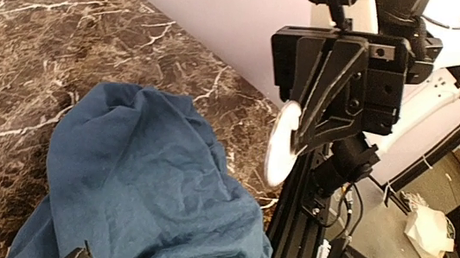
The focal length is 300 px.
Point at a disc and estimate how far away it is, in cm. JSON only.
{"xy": [281, 158], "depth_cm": 13.7}
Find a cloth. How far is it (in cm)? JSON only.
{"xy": [143, 188], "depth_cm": 33.4}
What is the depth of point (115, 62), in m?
0.50
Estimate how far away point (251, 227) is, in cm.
33.1
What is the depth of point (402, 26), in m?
0.22
